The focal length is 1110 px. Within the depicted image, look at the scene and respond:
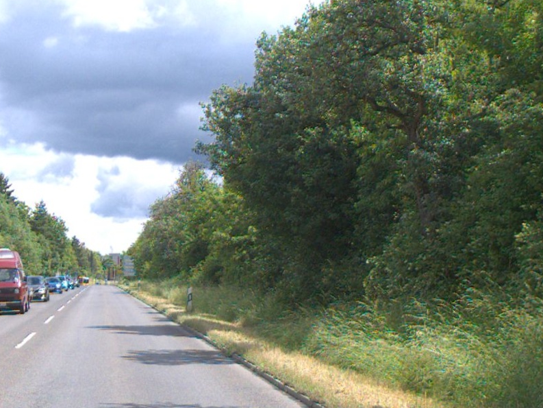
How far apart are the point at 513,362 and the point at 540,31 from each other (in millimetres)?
10600

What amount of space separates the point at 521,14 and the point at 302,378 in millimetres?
12310

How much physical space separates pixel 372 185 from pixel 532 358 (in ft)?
47.7

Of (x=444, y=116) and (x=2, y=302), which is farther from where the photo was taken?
(x=2, y=302)

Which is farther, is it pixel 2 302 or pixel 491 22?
pixel 2 302

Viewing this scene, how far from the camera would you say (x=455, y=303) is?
2173 centimetres

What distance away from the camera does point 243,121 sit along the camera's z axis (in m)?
34.0

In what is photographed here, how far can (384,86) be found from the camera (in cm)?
2383

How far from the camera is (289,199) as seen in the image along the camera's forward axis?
3064 centimetres

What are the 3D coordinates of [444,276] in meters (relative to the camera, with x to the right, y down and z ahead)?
(3.40, 1.38, 22.47)

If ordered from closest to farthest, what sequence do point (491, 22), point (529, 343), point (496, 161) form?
point (529, 343)
point (496, 161)
point (491, 22)

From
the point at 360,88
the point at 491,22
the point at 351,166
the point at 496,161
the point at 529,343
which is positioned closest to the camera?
the point at 529,343

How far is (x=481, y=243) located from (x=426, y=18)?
4.11 m

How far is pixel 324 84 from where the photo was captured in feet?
70.5

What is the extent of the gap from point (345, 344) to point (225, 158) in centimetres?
1360

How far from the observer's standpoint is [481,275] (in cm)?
2089

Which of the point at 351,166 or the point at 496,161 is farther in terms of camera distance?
the point at 351,166

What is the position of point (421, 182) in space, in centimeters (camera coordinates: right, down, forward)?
(298, -41, 2288)

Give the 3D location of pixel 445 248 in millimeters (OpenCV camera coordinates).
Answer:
(3344, 832, 22017)

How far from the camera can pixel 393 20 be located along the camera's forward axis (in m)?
22.1

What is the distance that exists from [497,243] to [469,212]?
795 mm

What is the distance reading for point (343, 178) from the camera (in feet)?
95.9

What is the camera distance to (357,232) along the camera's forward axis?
97.2 ft
